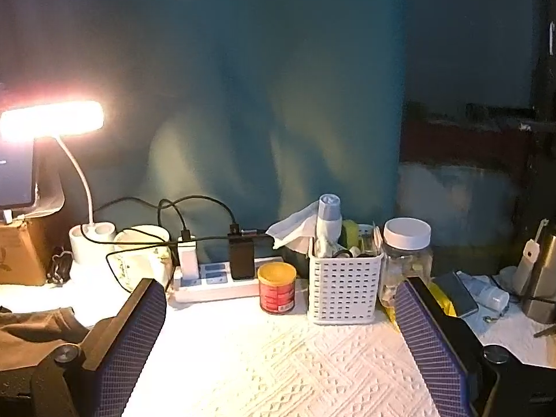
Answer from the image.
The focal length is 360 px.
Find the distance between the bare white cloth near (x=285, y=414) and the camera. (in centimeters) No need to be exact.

35 cm

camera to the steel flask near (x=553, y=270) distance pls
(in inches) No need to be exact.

15 in

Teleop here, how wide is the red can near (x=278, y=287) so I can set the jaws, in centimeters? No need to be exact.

5 cm

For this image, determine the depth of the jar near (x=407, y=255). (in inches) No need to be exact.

17 in

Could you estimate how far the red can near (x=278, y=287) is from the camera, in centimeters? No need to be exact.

50 cm

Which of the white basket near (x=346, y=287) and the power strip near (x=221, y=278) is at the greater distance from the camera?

The power strip

